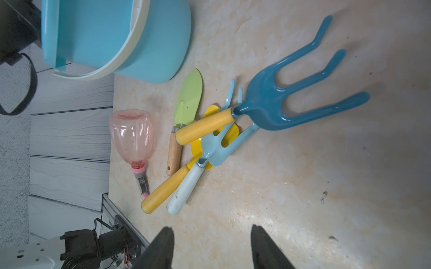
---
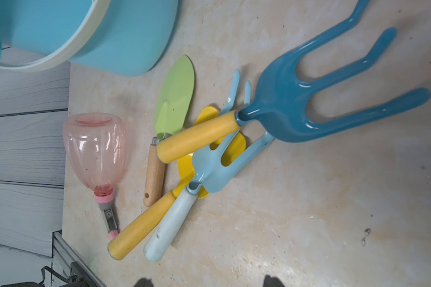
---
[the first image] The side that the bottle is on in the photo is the left.
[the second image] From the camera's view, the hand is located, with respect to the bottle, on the right.
